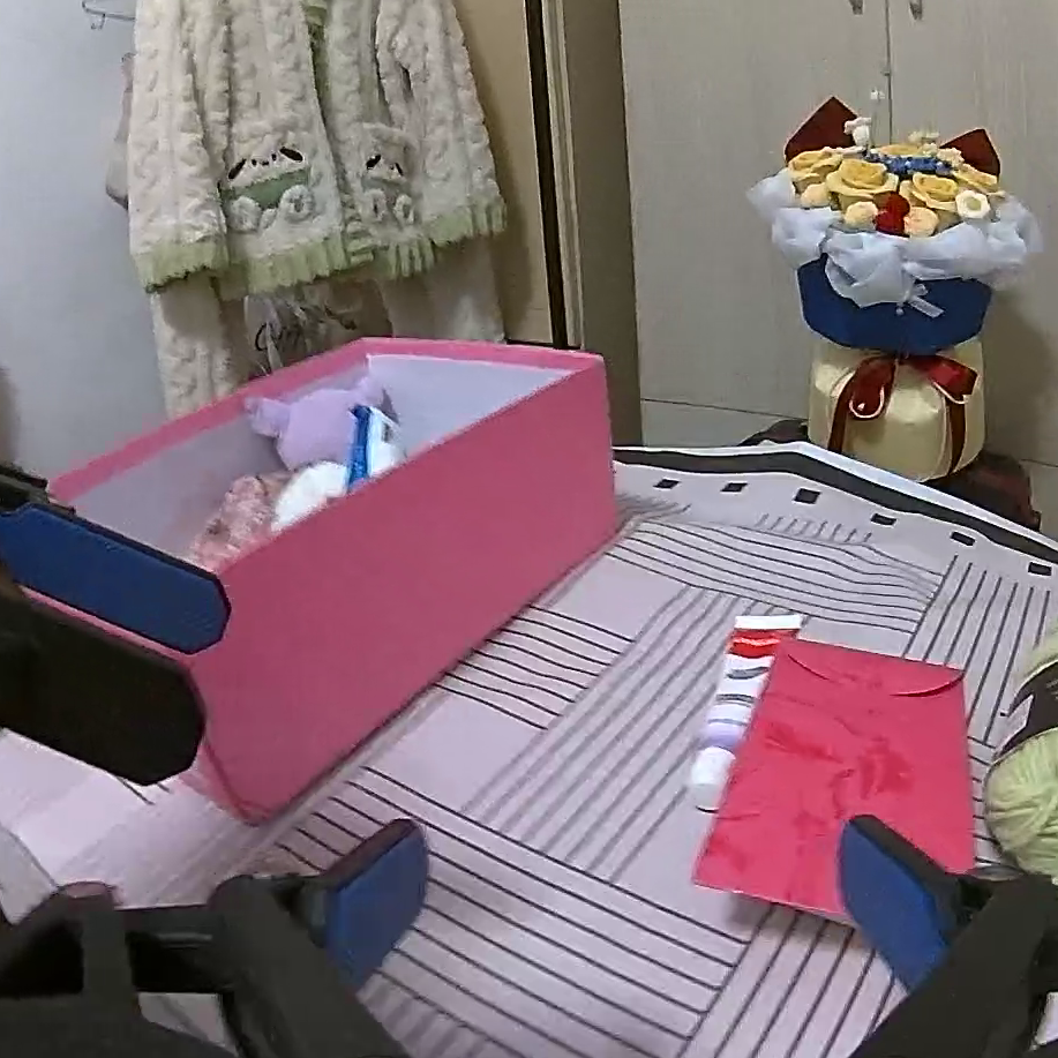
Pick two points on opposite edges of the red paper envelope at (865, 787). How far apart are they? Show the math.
Physical size ≈ 9.1 cm
Endpoints: (732, 763), (974, 808)
Size in the image = √((974 − 732)² + (808 − 763)²) = 246 px
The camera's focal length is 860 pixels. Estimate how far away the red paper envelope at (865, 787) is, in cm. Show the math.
Distance = focal length × physical size ÷ size in the image = 860 × 9.1 ÷ 246 = 31.8 cm
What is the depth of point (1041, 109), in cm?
74.8
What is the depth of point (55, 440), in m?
1.370
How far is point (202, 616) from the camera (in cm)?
17.1
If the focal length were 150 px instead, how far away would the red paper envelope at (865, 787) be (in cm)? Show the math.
Distance = focal length × physical size ÷ size in the image = 150 × 9.1 ÷ 246 = 5.5 cm
